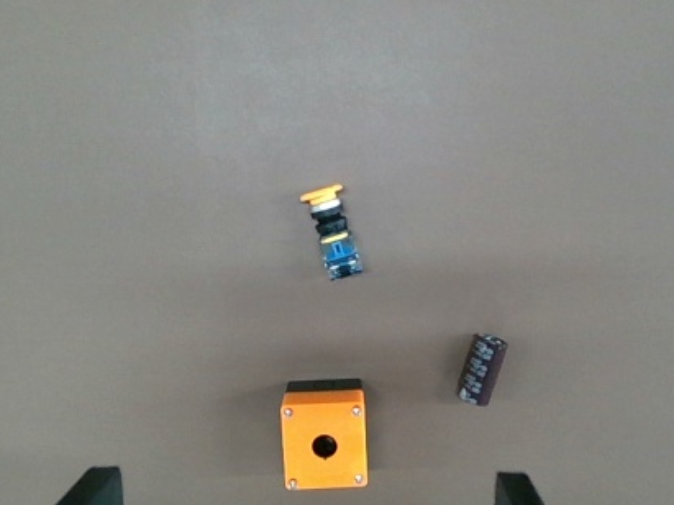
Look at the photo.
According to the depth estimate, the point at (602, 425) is 0.61 m from the camera.
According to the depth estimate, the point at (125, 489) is 0.62 m from the camera.
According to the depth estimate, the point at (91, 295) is 0.59 m from the camera.
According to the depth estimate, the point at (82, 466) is 0.62 m from the camera.
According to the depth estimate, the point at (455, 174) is 0.57 m from the camera.
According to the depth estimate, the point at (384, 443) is 0.61 m from the camera.
